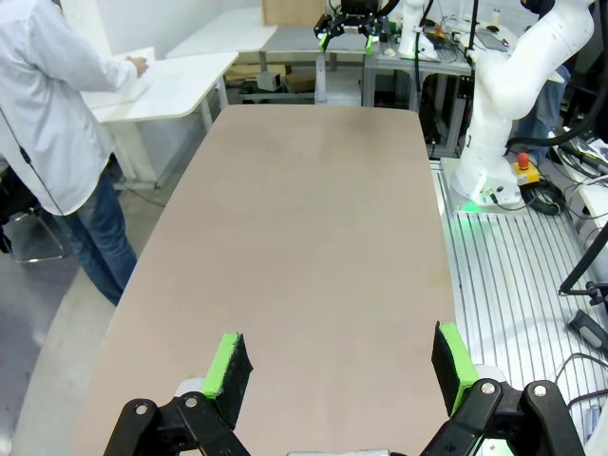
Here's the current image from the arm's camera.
Q: Please report the distance between the lens and the spot at pixel [514, 373].
A: The spot at pixel [514, 373] sits about 0.57 m away.
Q: how far away is the spot at pixel [441, 41] from the camera in this shot
A: Depth: 1.83 m.
Q: Which of the spot at pixel [118, 346] or the spot at pixel [39, 223] is the shorter distance from the camera?
A: The spot at pixel [118, 346] sits closer.
Q: Compare the depth of the spot at pixel [443, 124] and the spot at pixel [465, 113]. Which is farther?
A: It's the spot at pixel [443, 124].
Q: Can you estimate how far the spot at pixel [150, 135] is from the spot at pixel [465, 113]?
A: Approximately 2.08 m.
